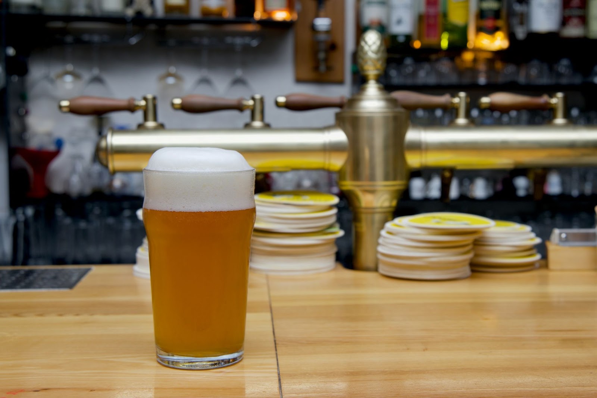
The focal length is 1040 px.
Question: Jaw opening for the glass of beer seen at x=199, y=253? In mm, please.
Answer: Roughly 81 mm.

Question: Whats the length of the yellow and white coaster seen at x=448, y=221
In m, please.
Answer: Roughly 0.108 m.

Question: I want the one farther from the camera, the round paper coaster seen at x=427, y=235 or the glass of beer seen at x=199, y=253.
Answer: The more distant is the round paper coaster.

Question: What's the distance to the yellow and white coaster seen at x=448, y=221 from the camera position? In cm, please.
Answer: Its depth is about 120.3 cm.

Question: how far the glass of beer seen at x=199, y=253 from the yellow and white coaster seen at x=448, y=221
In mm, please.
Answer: Just about 435 mm.

